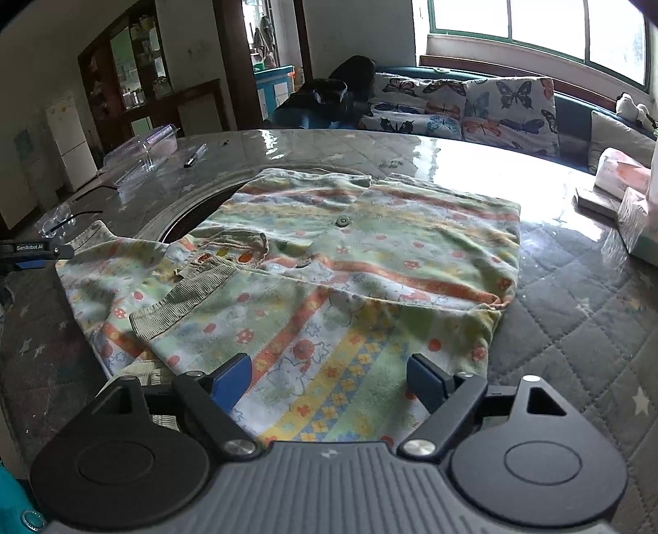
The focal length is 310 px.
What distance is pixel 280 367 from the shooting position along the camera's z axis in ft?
0.574

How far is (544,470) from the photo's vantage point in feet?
0.123

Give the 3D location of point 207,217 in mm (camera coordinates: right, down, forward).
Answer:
(-144, -80, 339)

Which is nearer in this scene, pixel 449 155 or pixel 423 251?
pixel 423 251

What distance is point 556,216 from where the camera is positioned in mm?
277

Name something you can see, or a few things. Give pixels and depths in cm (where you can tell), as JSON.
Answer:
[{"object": "ribbed cuff", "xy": [180, 304], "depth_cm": 22.1}, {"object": "spread-out sleeve", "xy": [103, 255], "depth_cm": 31.1}, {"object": "grey quilted table cover", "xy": [576, 321], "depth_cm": 17.6}, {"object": "clear plastic clamshell box", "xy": [139, 151]}, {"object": "pen", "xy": [195, 155], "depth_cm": 53.5}]

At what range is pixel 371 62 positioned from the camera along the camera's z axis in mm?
1503

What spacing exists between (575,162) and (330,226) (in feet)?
5.929

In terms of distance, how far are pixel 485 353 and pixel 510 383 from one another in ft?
0.085

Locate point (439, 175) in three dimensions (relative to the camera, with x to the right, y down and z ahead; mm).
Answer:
(145, -144, 363)

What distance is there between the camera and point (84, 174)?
3138mm

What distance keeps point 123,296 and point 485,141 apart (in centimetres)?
173.3

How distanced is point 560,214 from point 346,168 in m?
0.289

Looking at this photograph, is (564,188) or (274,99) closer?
(564,188)

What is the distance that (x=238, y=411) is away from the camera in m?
0.153

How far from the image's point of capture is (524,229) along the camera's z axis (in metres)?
0.264

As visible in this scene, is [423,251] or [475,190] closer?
[423,251]

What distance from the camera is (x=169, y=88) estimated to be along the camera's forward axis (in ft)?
7.563
